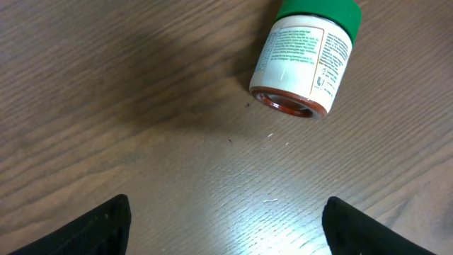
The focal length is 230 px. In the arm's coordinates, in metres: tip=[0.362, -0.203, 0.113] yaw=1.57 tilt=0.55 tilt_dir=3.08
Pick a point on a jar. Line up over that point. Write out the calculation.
Jar: pixel (302, 61)
Spot straight below the gripper: (221, 175)
Gap right in the image ≈ 0.052 m
Gap up in the image ≈ 0.083 m
Image right, in the arm's axes = (cos(yaw), sin(yaw)) = (cos(1.57), sin(1.57)) = (0.001, 1.000)
Image up, in the arm's axes = (-sin(yaw), cos(yaw)) = (-1.000, 0.001)
Move = gap right × image right + gap up × image up = 0.052 × (0.001, 1.000) + 0.083 × (-1.000, 0.001) = (-0.083, 0.052) m
Target = tip + move = (0.362, -0.203) + (-0.083, 0.052) = (0.279, -0.151) m
Distance to move = √((-0.083)² + 0.052²) = 0.098 m
Lined up already (within 0.02 m)? 0.098 ≥ 0.02, so no
